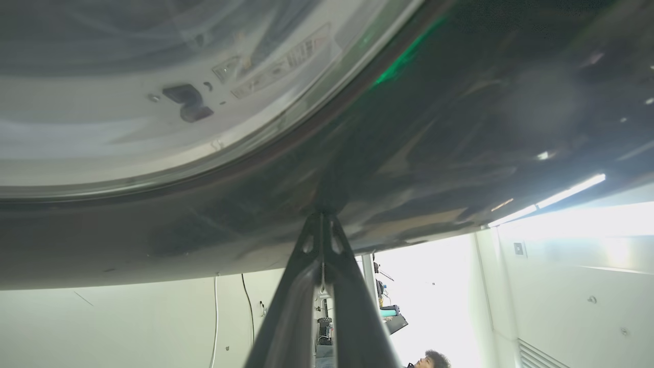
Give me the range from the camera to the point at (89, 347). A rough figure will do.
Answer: 50 cm.
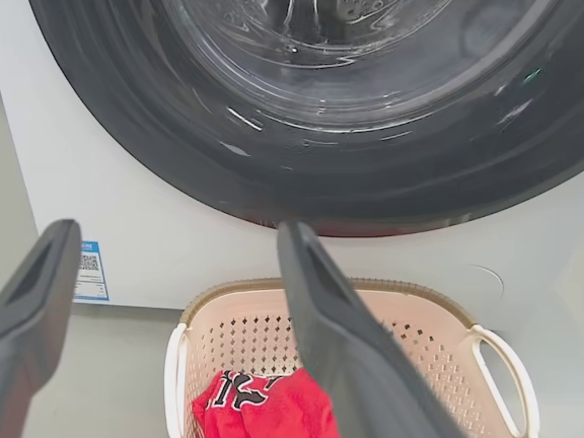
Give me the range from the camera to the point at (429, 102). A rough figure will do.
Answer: 43 cm.
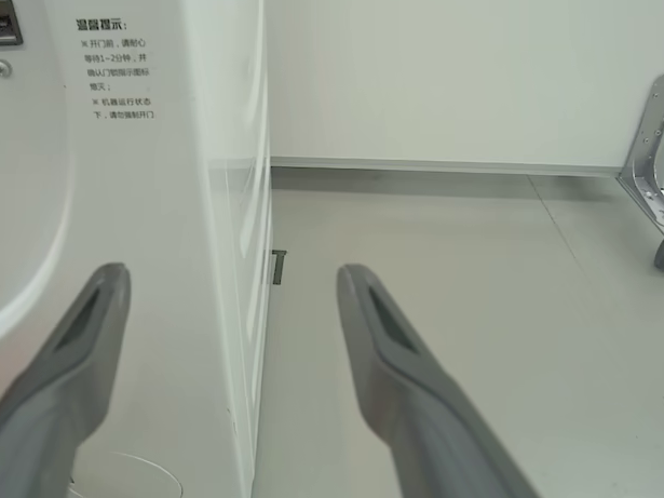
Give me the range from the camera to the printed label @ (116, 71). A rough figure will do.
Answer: 21 cm.
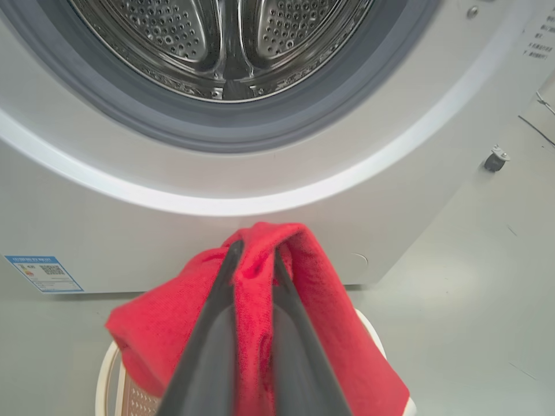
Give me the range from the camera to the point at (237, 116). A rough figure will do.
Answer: 27 cm.
